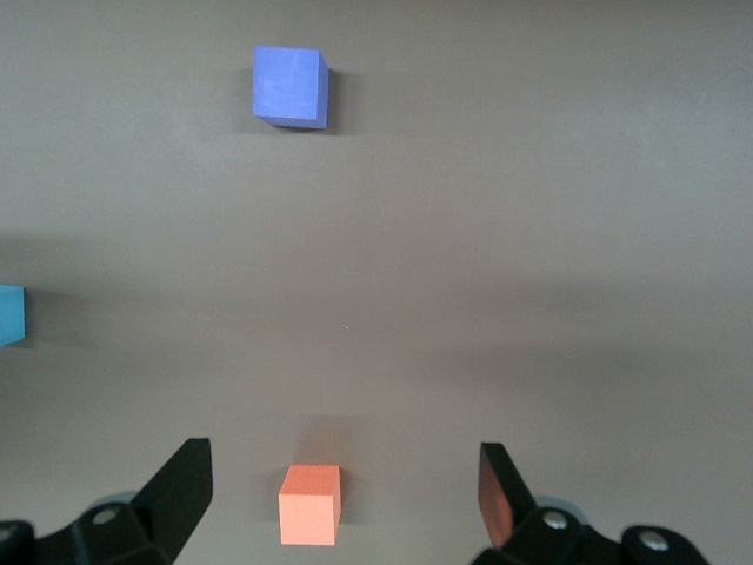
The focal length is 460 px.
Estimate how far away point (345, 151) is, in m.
0.480
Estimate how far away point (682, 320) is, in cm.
50.6
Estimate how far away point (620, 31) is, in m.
0.452
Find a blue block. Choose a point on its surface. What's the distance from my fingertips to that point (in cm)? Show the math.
Where the fingertips would meet: at (349, 450), depth ≈ 16.4 cm
Blue block: at (12, 294), depth ≈ 50.3 cm
Forward = object depth − fingertip depth = 50.3 − 16.4 = 33.9 cm
Right of the fingertips ≈ -39.9 cm
Down from the fingertips ≈ -4.8 cm
Straight-line distance = √(forward² + right² + down²) = √(33.9² + (-39.9)² + (-4.8)²) = 52.6 cm
